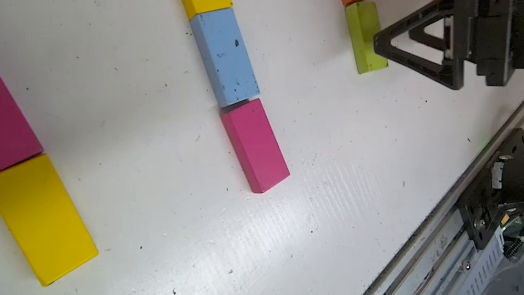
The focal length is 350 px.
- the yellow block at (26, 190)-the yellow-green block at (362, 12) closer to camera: yellow block
